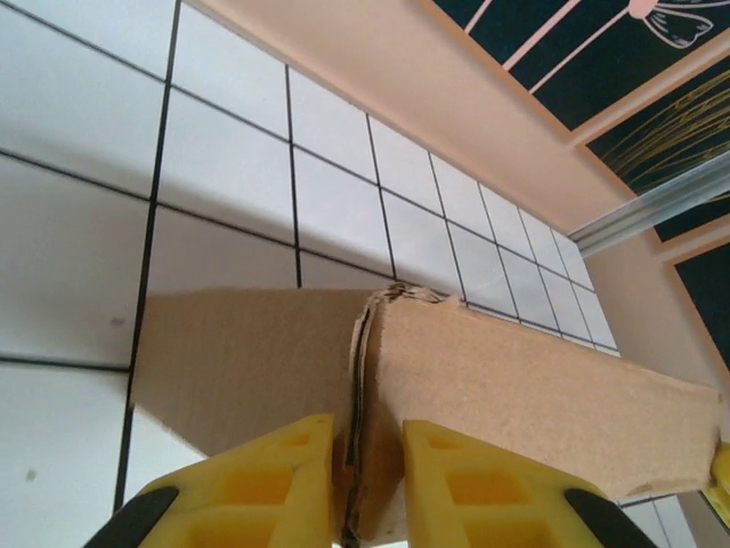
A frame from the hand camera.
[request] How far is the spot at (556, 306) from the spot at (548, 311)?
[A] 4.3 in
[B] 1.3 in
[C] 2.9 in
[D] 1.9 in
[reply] B
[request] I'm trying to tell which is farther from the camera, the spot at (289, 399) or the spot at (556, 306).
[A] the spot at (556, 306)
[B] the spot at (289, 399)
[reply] A
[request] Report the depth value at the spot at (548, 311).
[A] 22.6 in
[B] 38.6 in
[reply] A
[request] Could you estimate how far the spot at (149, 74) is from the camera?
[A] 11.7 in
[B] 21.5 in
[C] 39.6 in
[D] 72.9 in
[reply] A
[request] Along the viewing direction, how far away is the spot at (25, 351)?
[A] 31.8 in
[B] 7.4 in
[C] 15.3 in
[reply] B
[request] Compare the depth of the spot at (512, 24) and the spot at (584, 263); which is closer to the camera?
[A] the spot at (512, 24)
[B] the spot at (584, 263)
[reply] A
